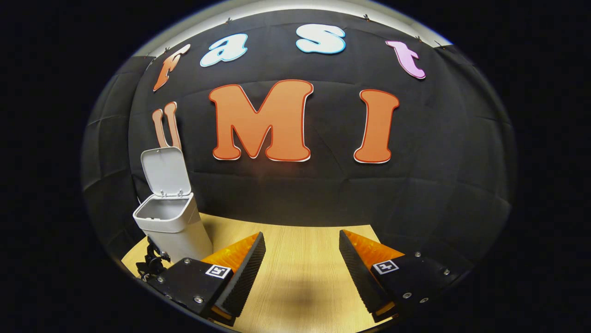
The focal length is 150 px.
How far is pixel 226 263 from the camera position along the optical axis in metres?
0.078

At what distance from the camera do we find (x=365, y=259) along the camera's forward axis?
8.2 cm

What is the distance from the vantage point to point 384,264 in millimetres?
63

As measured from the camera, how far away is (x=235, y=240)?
607 millimetres
